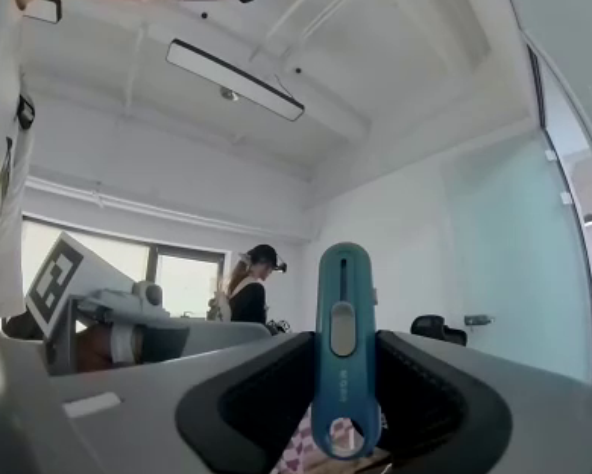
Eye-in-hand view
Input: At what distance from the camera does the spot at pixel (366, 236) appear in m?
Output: 2.41 metres.
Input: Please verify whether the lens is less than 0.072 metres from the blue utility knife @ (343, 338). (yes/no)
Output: No.
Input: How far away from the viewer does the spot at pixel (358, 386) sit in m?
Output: 0.09 metres.
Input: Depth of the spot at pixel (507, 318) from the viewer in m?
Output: 1.13 metres.
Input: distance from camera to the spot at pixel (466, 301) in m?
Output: 1.41 metres.
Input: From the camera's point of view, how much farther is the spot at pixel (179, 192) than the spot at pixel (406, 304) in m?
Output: 0.85 metres.
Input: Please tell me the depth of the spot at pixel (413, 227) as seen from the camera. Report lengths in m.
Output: 1.92 metres.
